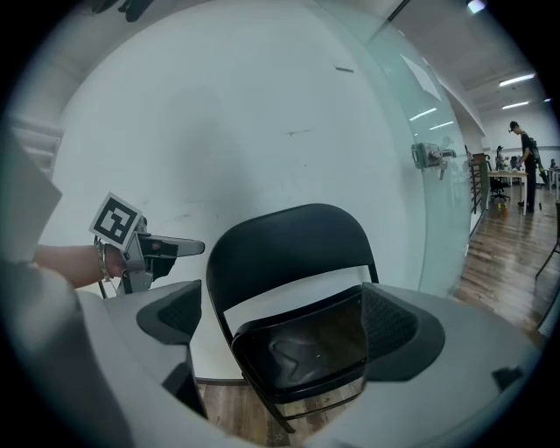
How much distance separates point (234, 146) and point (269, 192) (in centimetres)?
16.0

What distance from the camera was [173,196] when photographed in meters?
0.312

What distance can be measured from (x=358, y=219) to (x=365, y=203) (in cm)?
5.7

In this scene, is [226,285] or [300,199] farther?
[300,199]

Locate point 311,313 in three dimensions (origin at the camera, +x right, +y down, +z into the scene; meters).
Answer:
(0.069, 0.209, 0.258)

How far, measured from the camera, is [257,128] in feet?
1.039

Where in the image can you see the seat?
(302,349)

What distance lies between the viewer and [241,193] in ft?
1.103

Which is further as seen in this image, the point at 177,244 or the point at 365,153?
the point at 365,153

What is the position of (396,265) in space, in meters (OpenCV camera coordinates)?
(0.484, 0.185, 0.427)

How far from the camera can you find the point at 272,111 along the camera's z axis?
1.029ft

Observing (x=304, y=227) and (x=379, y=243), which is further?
(x=379, y=243)

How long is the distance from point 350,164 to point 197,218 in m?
0.473

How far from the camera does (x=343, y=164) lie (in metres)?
0.355

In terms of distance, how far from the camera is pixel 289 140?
33.1 cm

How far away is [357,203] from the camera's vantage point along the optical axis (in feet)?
1.230

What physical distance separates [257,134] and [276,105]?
0.367ft

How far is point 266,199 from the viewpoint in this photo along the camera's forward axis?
34.5 centimetres
